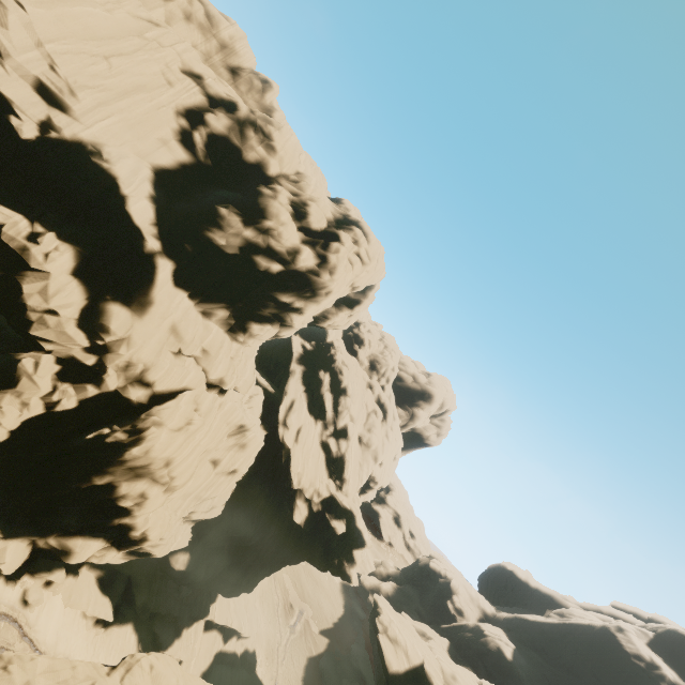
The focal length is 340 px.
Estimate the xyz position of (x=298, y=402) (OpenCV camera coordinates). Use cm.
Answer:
(-564, 768, 4350)

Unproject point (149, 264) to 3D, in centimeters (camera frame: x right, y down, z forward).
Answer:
(-1305, -524, 2314)

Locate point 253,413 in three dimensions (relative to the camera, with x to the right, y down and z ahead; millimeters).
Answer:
(-9663, 7696, 37031)

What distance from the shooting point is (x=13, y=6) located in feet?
61.1

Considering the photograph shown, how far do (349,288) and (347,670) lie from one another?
60.3 m

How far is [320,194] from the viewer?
108 ft

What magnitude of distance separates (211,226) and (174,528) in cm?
2635

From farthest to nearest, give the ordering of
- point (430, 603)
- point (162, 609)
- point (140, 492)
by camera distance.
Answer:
1. point (430, 603)
2. point (162, 609)
3. point (140, 492)

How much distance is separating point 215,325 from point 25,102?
54.6 feet

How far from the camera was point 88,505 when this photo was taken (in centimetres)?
2323

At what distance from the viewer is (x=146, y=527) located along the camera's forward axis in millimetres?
24719

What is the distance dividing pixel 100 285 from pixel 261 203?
12.7 meters

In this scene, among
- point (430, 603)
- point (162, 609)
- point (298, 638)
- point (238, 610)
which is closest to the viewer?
point (162, 609)

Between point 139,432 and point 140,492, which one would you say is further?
point 140,492

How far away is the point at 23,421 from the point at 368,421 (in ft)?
129

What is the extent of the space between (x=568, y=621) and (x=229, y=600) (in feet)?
201

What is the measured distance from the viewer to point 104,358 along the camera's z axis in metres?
20.4

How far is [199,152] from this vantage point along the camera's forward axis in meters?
28.0

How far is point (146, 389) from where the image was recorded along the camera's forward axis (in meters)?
21.9

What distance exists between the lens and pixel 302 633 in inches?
2164

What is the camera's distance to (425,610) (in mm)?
71125

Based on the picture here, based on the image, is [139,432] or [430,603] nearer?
[139,432]
